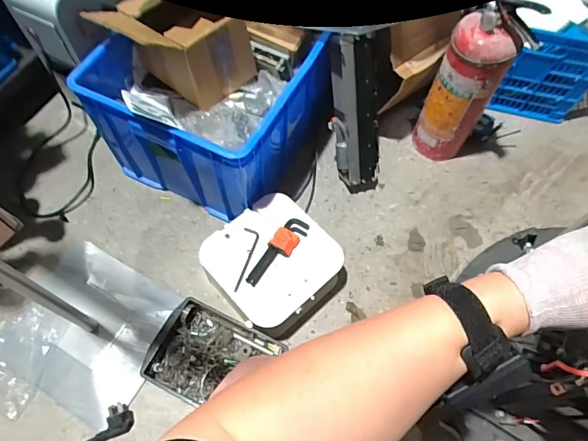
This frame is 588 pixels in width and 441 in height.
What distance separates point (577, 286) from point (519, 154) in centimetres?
93.8

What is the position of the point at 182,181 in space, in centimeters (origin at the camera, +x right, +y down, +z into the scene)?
(-26.9, -9.4, 98.8)

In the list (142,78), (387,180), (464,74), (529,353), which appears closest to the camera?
(529,353)

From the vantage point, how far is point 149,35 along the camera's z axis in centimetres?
73.3

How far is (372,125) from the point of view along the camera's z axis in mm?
959

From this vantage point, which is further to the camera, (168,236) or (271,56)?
(168,236)

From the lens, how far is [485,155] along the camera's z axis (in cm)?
110.3

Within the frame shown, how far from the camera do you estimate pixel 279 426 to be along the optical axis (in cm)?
26.1

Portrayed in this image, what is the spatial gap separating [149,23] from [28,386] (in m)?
0.779

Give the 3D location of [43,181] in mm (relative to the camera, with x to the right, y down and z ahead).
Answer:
(-643, -100, 1054)

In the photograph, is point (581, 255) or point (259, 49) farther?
point (259, 49)

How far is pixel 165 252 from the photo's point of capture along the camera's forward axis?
3.264ft

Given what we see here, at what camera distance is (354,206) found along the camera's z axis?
103.9cm

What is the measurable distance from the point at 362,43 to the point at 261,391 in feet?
2.561

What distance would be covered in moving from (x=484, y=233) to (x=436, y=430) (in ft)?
1.601

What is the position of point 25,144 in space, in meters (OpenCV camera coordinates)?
(-0.729, -0.207, 1.114)

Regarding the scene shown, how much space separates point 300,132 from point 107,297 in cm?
59.9

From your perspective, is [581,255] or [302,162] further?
[302,162]

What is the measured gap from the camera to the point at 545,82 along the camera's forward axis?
107.1 centimetres

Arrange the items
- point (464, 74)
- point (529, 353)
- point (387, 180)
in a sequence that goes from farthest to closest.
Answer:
1. point (387, 180)
2. point (464, 74)
3. point (529, 353)

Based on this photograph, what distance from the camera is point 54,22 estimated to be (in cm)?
87.0

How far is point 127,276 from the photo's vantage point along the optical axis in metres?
0.955

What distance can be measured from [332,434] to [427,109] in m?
0.923
